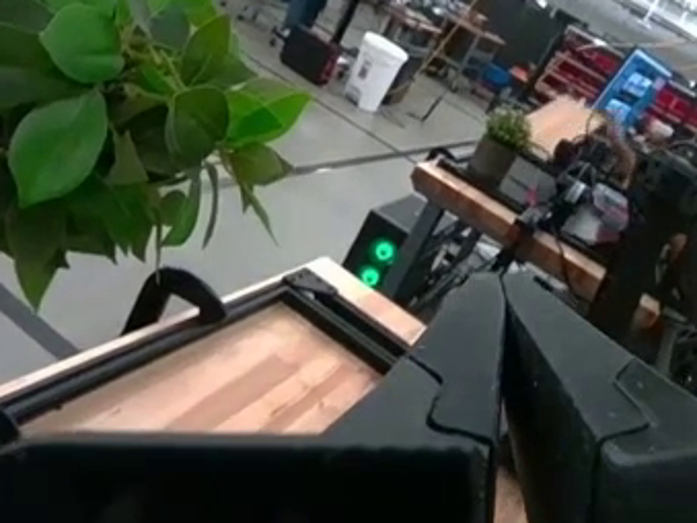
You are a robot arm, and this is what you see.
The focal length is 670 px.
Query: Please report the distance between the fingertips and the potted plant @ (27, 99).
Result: 18cm
